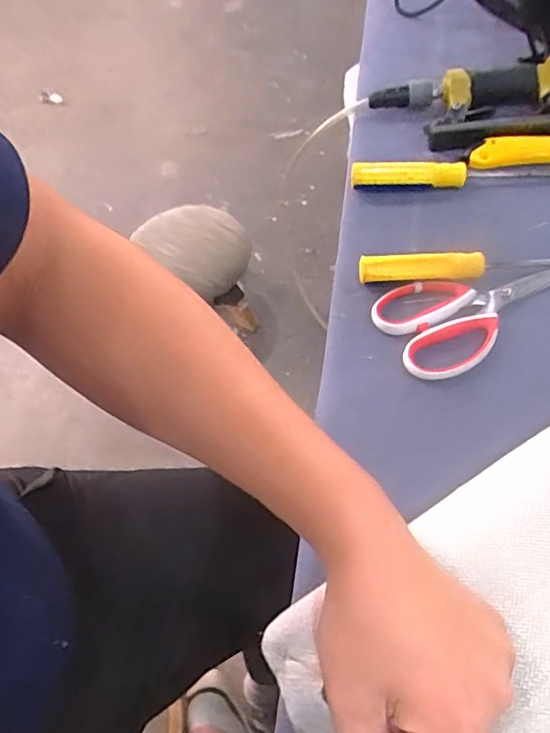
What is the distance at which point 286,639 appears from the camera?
337mm

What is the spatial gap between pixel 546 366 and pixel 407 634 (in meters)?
0.287

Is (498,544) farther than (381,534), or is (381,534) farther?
(498,544)

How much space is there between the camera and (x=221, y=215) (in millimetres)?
1458

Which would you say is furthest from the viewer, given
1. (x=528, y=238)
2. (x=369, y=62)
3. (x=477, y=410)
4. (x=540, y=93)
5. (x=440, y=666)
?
(x=369, y=62)

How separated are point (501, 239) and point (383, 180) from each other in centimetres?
13.5

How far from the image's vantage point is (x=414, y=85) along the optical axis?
0.661 m

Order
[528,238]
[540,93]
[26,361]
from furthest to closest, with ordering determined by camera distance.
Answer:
[26,361] > [540,93] > [528,238]

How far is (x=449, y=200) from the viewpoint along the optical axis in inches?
22.98

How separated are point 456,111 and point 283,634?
1.824 ft

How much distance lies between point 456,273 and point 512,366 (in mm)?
103

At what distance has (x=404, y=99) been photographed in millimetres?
658

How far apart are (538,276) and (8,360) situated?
4.309ft

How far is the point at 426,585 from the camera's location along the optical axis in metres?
0.281

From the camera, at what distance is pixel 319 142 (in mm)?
1819

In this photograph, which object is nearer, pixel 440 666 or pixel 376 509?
pixel 440 666

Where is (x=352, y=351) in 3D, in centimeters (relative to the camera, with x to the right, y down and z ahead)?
(6.9, -1.3, 48.8)

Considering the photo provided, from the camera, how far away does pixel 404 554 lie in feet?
0.948

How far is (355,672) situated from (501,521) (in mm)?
138

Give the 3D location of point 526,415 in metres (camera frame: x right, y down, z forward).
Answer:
(0.207, 0.040, 0.449)

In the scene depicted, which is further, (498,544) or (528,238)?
(528,238)

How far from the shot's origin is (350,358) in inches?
19.11

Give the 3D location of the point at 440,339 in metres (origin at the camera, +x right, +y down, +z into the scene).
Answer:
(0.143, -0.023, 0.477)
